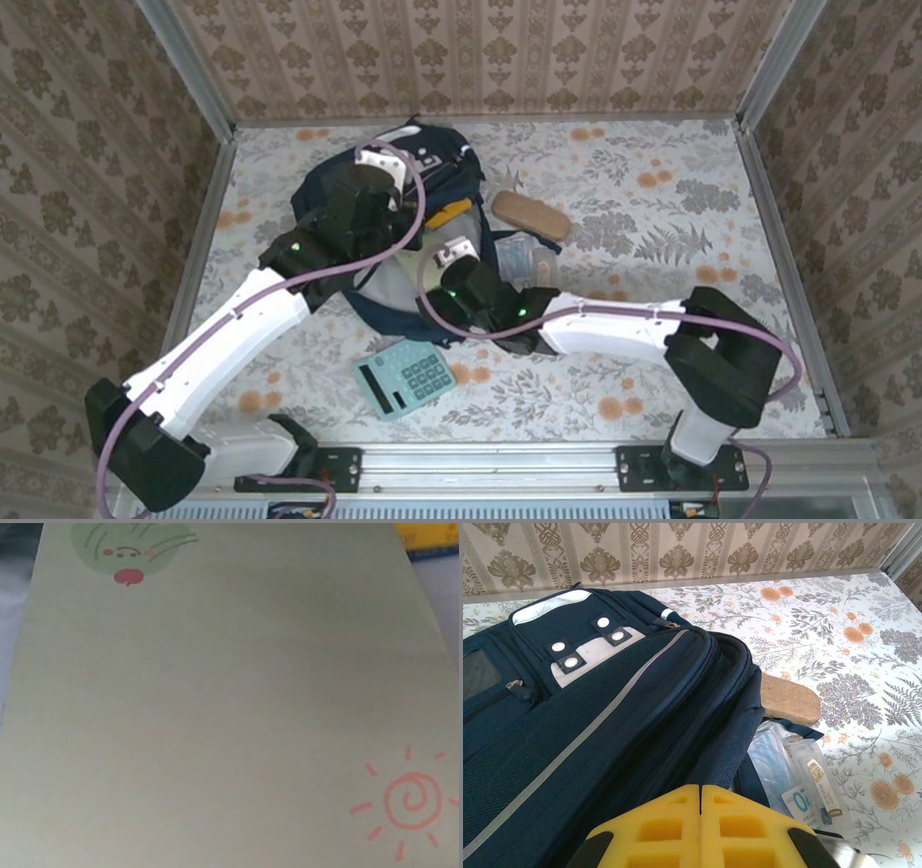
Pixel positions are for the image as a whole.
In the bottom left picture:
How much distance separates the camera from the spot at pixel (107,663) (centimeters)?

9.5 cm, roughly.

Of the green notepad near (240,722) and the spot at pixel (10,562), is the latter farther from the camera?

yes

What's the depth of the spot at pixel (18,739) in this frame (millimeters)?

Roughly 85 mm.

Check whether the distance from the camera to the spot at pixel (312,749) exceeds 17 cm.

no

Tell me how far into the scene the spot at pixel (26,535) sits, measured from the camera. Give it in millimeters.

Looks like 239 mm.

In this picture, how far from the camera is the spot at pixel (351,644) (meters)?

0.100 m, roughly.

